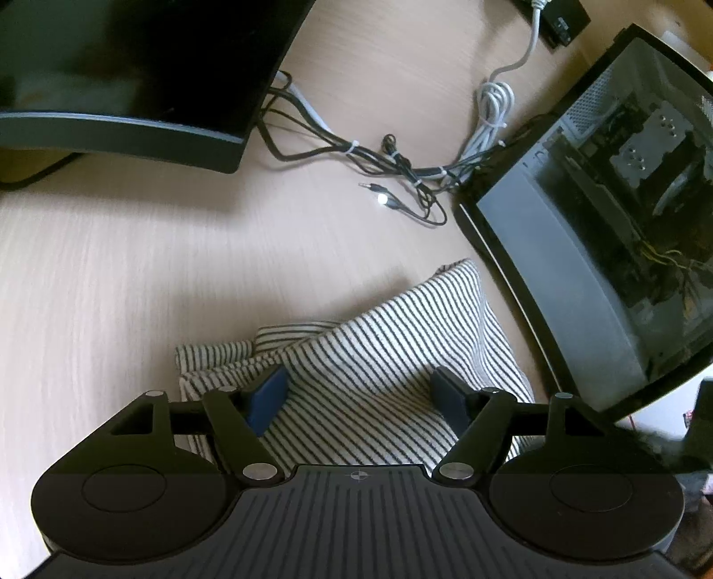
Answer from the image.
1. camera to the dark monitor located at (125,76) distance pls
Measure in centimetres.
The camera is 7.8 cm from the dark monitor located at (125,76).
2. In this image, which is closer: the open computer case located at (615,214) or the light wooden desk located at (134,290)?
It's the light wooden desk.
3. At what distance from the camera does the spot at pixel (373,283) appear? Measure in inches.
The spot at pixel (373,283) sits about 11.0 in away.
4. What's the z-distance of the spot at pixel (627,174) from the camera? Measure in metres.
Around 0.264 m.
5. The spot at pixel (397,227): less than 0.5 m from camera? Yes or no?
Yes
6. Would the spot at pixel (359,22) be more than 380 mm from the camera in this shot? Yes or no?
No
